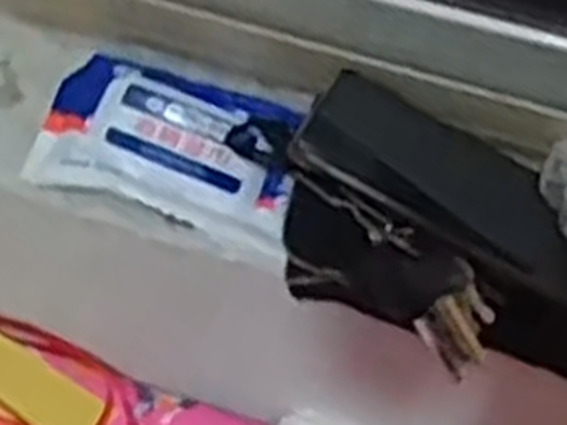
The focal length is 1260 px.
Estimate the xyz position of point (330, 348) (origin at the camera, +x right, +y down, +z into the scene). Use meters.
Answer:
(0.025, 0.073, 0.683)

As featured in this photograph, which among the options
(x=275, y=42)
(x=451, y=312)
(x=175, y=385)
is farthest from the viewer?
(x=175, y=385)

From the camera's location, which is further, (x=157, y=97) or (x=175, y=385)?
(x=175, y=385)

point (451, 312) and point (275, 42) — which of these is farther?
point (275, 42)

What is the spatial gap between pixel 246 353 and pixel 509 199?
6.73 inches

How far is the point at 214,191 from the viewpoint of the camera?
677 millimetres

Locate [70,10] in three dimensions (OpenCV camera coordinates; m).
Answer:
(-0.123, -0.117, 0.729)

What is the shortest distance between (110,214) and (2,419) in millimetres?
151

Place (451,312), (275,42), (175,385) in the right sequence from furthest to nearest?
1. (175,385)
2. (275,42)
3. (451,312)

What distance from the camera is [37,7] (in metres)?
0.736

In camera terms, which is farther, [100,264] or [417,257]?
[100,264]

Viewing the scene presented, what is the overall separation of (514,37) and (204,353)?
254mm

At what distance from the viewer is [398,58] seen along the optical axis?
0.673 meters

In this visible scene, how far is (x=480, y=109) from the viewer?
2.214 ft

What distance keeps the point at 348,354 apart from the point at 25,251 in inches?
7.95

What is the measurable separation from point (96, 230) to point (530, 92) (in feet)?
0.798

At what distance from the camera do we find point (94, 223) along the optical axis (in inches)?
27.34

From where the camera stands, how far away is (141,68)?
2.340ft

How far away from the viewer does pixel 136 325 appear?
751 millimetres

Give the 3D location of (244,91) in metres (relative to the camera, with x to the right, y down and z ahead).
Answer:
(-0.023, -0.069, 0.729)

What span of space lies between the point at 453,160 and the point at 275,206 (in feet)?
0.335

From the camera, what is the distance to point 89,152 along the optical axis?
2.209 feet

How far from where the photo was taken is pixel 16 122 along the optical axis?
0.718 metres
